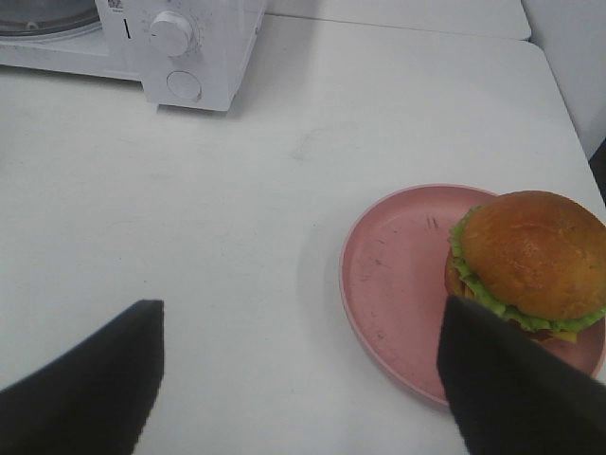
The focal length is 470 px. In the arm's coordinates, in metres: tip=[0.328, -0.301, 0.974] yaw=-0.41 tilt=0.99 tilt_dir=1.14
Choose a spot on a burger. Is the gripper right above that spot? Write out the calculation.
Burger: pixel (532, 259)
Spot straight below the gripper: below the image
Error right in the image ≈ 0.165 m
Error up in the image ≈ 0.113 m
Image right, in the arm's axes = (cos(yaw), sin(yaw)) = (cos(-0.41), sin(-0.41)) = (0.917, -0.399)
Image up, in the arm's axes = (-sin(yaw), cos(yaw)) = (0.399, 0.917)
Move = error right × image right + error up × image up = 0.165 × (0.917, -0.399) + 0.113 × (0.399, 0.917) = (0.196, 0.038) m
Target = tip + move = (0.328, -0.301) + (0.196, 0.038) = (0.524, -0.263) m
Distance to move = √(0.196² + 0.038²) = 0.200 m
Lined up (within 0.02 m)? 0.200 ≥ 0.02, so no
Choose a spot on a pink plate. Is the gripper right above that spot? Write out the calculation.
Pink plate: pixel (393, 275)
Spot straight below the gripper: below the image
Error right in the image ≈ 0.096 m
Error up in the image ≈ 0.148 m
Image right, in the arm's axes = (cos(yaw), sin(yaw)) = (cos(-0.41), sin(-0.41)) = (0.917, -0.399)
Image up, in the arm's axes = (-sin(yaw), cos(yaw)) = (0.399, 0.917)
Move = error right × image right + error up × image up = 0.096 × (0.917, -0.399) + 0.148 × (0.399, 0.917) = (0.147, 0.097) m
Target = tip + move = (0.328, -0.301) + (0.147, 0.097) = (0.475, -0.204) m
Distance to move = √(0.147² + 0.097²) = 0.176 m
Lined up (within 0.02 m)? 0.176 ≥ 0.02, so no
